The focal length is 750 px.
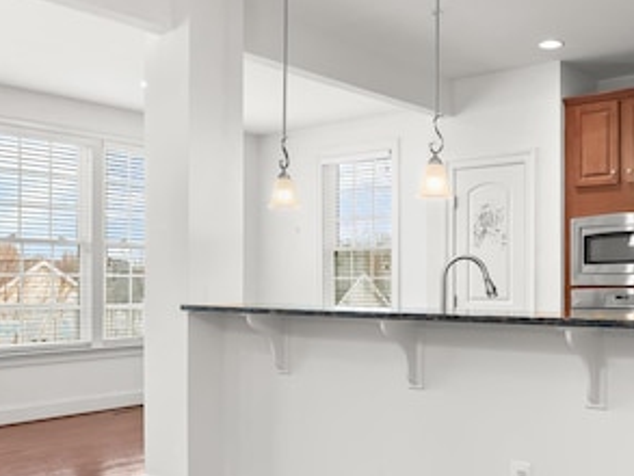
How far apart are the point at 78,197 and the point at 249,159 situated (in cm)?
216

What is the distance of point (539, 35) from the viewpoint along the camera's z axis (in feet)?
16.0

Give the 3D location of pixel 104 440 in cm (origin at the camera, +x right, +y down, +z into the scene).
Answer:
(-157, 154, 590)

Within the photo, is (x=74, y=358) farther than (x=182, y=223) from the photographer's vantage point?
Yes

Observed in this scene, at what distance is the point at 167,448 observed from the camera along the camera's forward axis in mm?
4023

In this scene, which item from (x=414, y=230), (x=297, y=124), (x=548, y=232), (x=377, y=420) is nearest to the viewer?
(x=377, y=420)

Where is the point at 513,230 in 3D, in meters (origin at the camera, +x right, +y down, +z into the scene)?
(1.54, -0.06, 5.67)

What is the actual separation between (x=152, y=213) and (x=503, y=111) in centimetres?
294

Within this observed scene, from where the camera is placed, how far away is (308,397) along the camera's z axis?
3.66m

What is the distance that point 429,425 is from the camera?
3117 mm

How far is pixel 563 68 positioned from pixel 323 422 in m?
3.37

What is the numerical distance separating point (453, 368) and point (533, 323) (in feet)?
1.95

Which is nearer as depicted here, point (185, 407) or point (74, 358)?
point (185, 407)

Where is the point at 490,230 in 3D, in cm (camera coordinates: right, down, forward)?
(139, -6, 583)

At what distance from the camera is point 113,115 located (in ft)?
24.6

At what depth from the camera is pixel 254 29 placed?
4464 millimetres

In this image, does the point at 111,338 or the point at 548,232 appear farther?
the point at 111,338

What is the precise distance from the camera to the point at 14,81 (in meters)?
6.57

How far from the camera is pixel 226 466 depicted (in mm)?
4008

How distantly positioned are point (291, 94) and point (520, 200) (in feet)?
7.48

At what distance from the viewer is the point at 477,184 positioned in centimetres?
593

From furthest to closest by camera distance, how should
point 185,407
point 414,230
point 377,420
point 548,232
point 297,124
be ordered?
point 297,124 > point 414,230 > point 548,232 > point 185,407 > point 377,420

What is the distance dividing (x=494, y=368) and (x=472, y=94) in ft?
11.7
